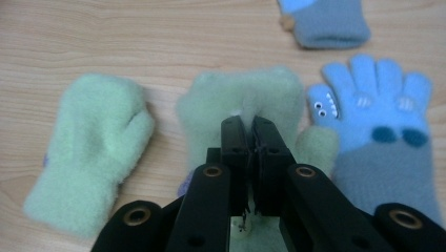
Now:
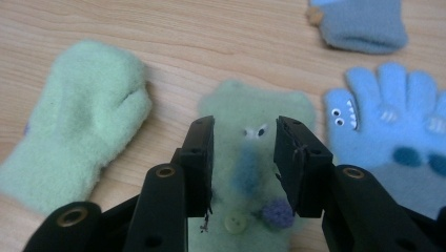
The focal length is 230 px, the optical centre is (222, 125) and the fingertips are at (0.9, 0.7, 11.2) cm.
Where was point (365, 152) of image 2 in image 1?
[348, 136]
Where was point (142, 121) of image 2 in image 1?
[148, 138]
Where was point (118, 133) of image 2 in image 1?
[129, 152]
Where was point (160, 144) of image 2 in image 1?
[167, 156]
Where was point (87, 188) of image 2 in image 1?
[109, 204]
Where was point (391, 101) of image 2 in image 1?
[364, 88]
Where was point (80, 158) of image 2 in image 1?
[98, 178]
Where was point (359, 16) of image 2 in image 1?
[325, 18]
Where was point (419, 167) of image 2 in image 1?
[395, 142]
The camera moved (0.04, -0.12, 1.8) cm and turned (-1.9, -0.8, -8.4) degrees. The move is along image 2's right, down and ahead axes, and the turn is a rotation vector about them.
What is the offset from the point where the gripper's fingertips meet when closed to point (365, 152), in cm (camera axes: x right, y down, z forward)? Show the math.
Match in image 1: (348, 136)
Lens distortion: small
With the camera's turn undone = (348, 136) rotated by (1.9, 0.8, 8.4) degrees = (349, 147)
Shift in x = 349 - 365 = -16 px
Pixels from centre = 349 - 222 = 127 px
Depth = (focal length * move right - pixels from centre * move ahead) / shift = (230 * 0.04 - 127 * 1.8) / (-16) = (9.2 - 228.6) / (-16) = -219.4 / (-16) = 13.7 cm
Right of the camera = (x - centre x) * depth / focal length = (365 - 222) * 13.7 / 230 = 8.5 cm
Down from the camera = (y - centre y) * depth / focal length = (152 - 125) * 13.7 / 230 = 1.6 cm
From the fingertips = (right, down, depth) - fingertips = (8.5, 1.6, 13.7) - (0.9, 0.7, 11.2) = (7.6, 0.9, 2.5) cm
Between the fingers? no
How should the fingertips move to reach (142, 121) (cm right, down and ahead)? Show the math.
Match in image 1: (148, 138)
Lens distortion: small
With the camera's turn undone = (148, 138) rotated by (1.9, 0.8, 8.4) degrees = (151, 120)
Shift in x = 151 - 142 = 9 px, too small to triangulate
Depth ~ 14.6 cm
Right of the camera = (x - centre x) * depth / focal length = (142 - 222) * 14.6 / 230 = -5.1 cm
Down from the camera = (y - centre y) * depth / focal length = (121 - 125) * 14.6 / 230 = -0.3 cm
From the fingertips = (right, down, depth) - fingertips = (-5.1, -0.3, 14.6) - (0.9, 0.7, 11.2) = (-6.0, -1.0, 3.4) cm
Between the fingers? no
